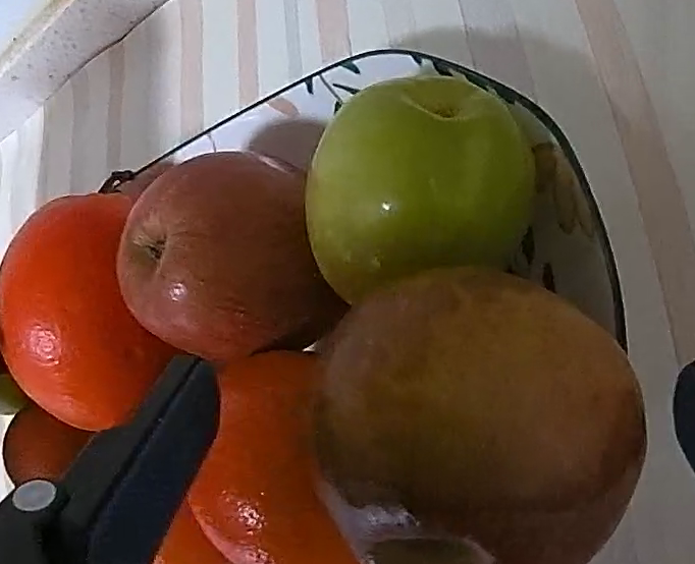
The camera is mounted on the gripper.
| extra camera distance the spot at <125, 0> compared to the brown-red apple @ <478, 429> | 0.196 m. |
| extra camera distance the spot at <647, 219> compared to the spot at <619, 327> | 0.023 m. |
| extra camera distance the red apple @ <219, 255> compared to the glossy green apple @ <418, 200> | 0.029 m. |
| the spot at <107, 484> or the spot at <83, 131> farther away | The spot at <83, 131>. |
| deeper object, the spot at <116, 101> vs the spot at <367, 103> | The spot at <116, 101>. |
